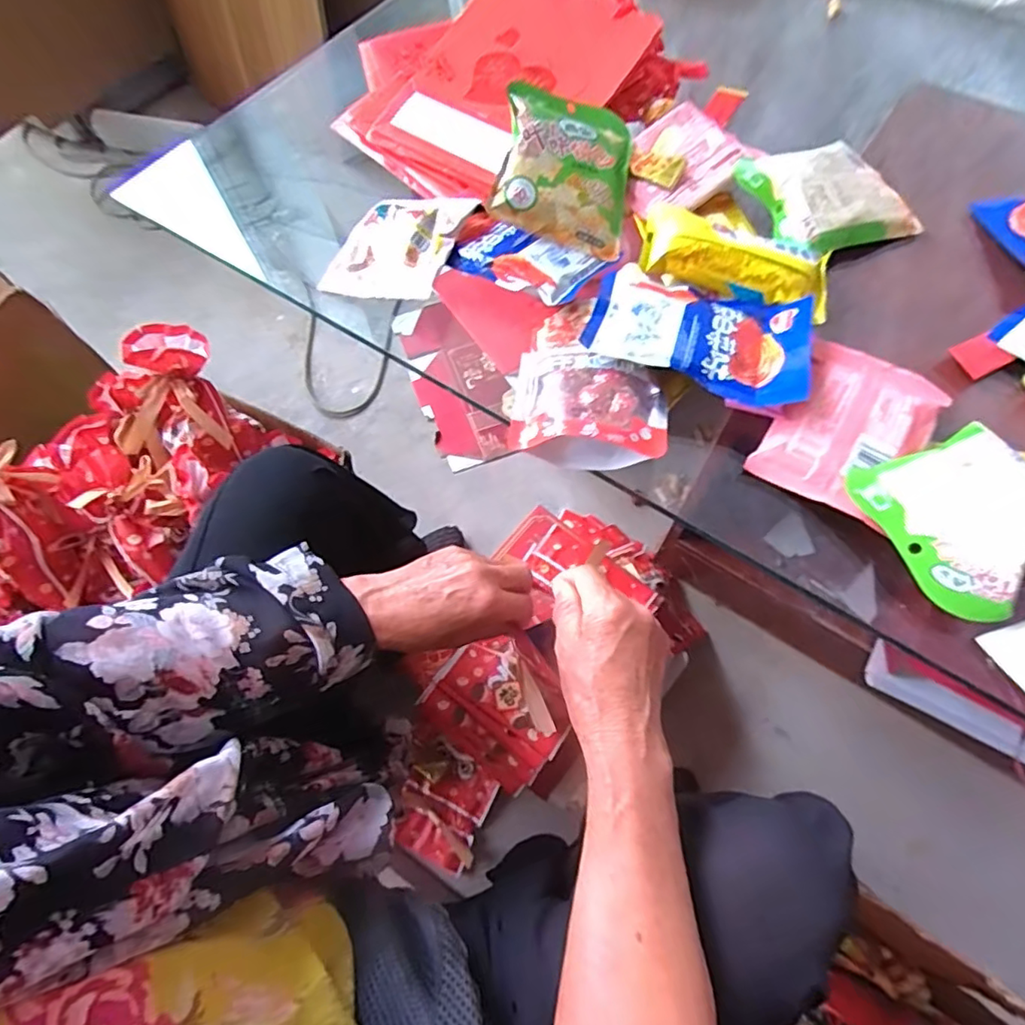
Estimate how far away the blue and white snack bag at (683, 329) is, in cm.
46.3
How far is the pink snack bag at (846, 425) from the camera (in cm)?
44.1
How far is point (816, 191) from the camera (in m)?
0.518
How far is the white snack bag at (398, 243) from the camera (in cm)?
54.4
